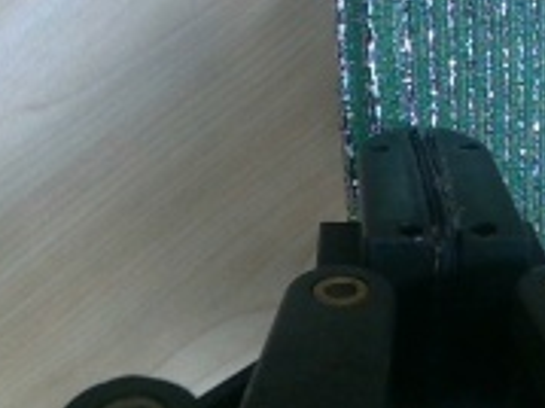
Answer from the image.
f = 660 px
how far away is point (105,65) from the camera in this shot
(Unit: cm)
23.7 centimeters
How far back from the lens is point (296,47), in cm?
23.6 centimeters
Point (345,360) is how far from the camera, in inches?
2.5 inches
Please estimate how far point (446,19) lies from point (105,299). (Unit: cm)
16.0 centimeters
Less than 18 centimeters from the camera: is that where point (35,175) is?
Nope
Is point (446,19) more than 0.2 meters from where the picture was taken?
Nope
